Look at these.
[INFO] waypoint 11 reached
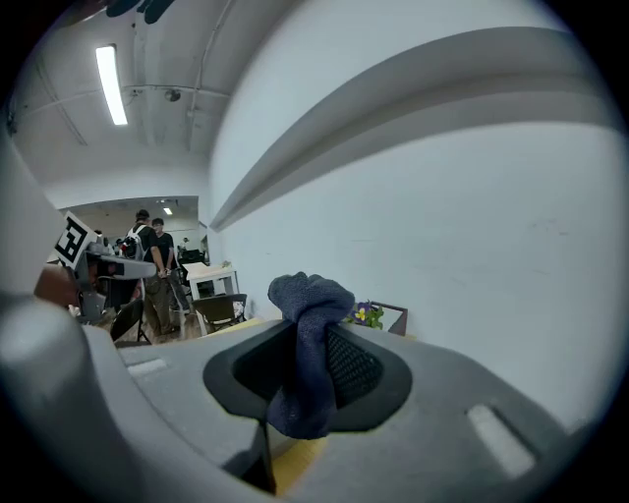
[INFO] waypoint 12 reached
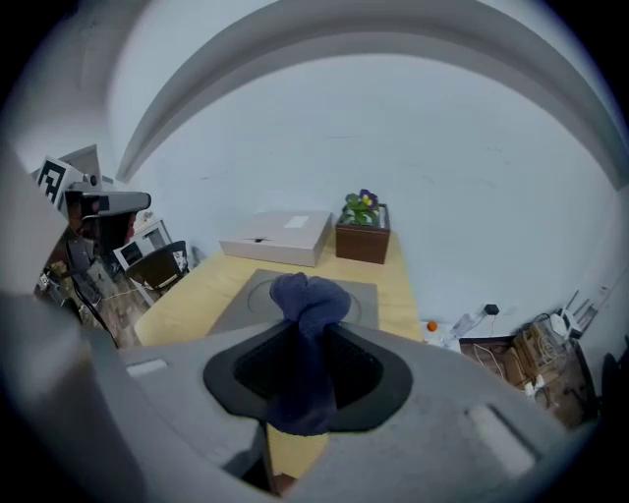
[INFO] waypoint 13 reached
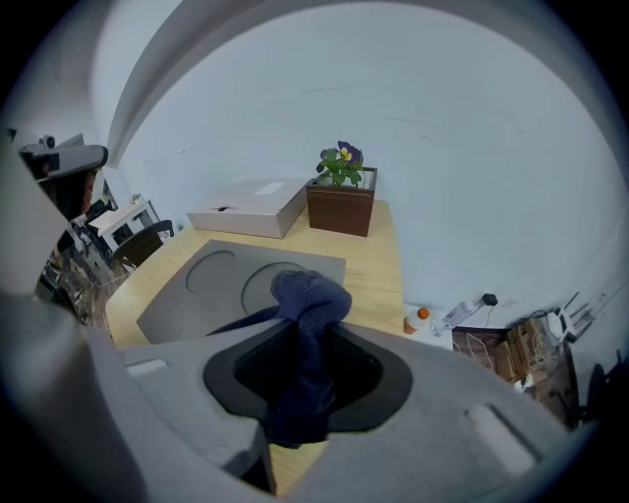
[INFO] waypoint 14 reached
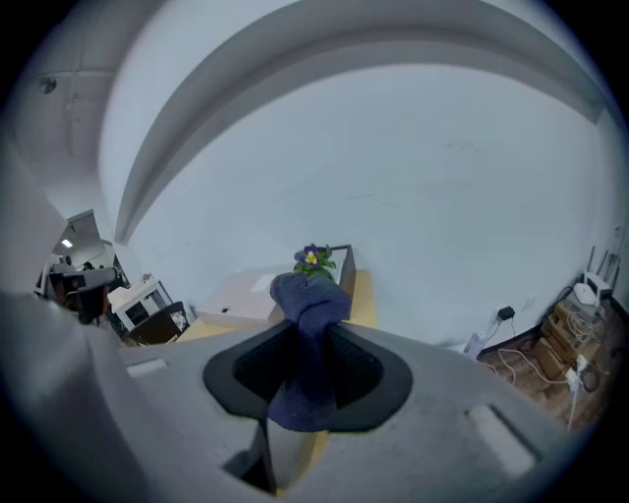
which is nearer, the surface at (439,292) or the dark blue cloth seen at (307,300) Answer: the dark blue cloth seen at (307,300)
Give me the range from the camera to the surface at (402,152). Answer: 30.3 cm
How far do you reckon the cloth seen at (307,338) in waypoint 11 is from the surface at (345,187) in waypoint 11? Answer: 49.9 cm
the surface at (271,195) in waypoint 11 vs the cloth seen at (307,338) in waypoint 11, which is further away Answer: the surface at (271,195) in waypoint 11
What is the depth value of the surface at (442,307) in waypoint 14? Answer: 43.3 cm
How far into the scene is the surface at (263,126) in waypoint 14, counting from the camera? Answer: 35.7 cm
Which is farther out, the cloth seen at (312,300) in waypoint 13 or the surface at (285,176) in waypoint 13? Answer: the surface at (285,176) in waypoint 13
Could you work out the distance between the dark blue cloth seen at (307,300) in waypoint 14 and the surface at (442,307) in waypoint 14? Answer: 62.6 cm
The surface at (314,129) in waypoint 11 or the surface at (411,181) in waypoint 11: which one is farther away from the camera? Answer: the surface at (314,129) in waypoint 11
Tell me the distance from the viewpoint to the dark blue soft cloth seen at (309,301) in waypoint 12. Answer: 10.1 cm
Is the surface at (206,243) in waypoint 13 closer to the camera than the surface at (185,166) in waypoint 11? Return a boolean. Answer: true
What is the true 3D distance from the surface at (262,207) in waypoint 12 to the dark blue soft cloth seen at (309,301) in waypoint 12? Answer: 60.2 cm
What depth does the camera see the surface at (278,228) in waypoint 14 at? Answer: 49.0 cm
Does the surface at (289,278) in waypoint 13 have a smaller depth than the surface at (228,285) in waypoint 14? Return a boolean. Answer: true
